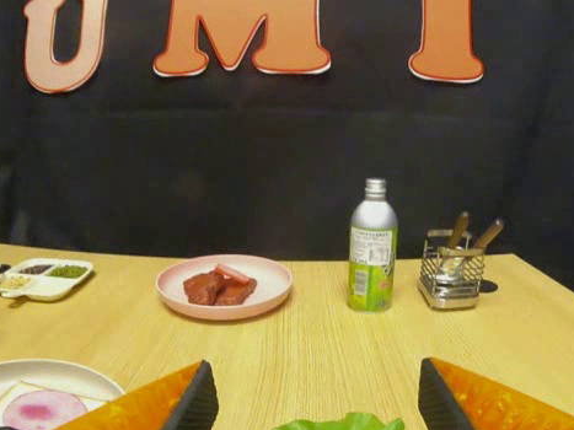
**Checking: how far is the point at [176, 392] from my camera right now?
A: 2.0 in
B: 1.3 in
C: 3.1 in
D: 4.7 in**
D

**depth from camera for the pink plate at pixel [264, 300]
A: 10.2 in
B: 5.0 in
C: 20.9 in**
C

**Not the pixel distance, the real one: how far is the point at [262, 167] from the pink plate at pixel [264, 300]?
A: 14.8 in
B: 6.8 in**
A

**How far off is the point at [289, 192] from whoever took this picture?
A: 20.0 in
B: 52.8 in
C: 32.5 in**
C

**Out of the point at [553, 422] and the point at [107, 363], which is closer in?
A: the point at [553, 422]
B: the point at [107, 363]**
A

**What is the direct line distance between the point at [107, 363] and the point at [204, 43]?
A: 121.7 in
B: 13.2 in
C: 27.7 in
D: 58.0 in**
C

